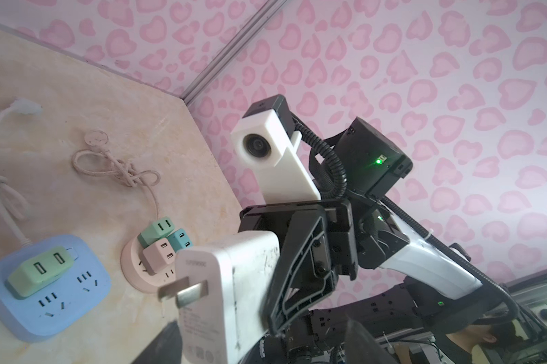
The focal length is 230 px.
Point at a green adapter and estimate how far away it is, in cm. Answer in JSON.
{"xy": [38, 271], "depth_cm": 22.7}
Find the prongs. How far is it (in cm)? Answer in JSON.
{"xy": [183, 292], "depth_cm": 9.8}
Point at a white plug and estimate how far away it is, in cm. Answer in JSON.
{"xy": [222, 301], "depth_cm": 10.2}
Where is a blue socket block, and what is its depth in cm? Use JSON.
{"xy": [59, 319], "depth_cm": 25.8}
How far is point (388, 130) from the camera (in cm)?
67.8
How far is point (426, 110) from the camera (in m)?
0.640
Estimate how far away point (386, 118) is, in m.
0.675
